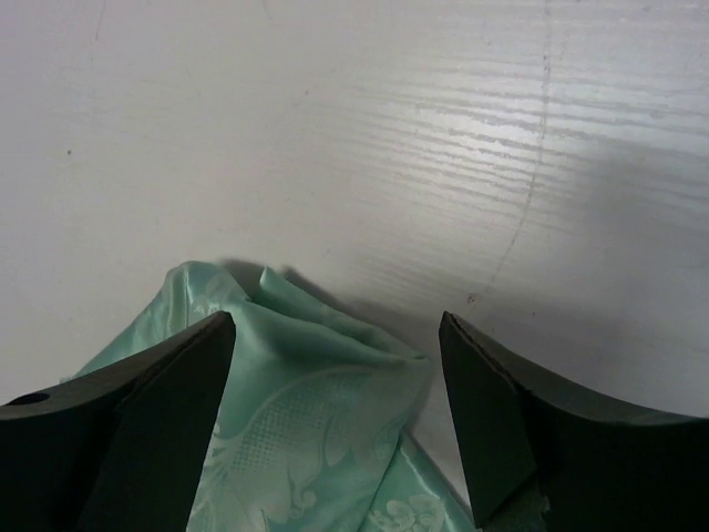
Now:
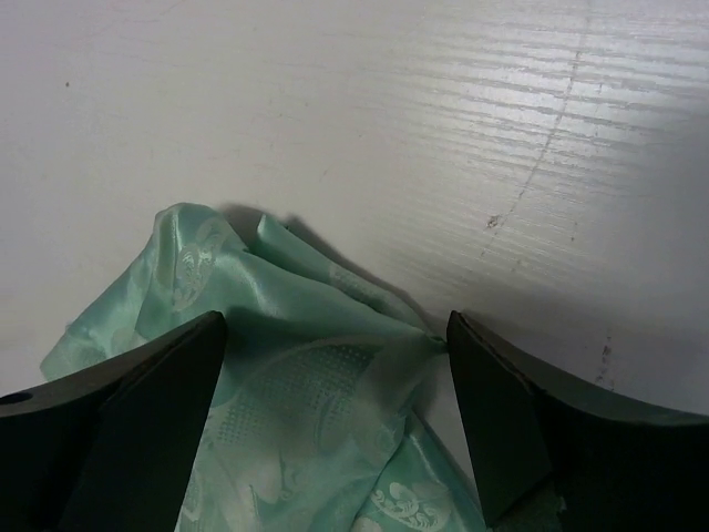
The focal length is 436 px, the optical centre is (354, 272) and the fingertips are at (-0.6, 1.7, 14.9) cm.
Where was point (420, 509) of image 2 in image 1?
[416, 521]
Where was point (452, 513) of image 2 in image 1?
[444, 520]
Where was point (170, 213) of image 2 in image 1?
[181, 270]
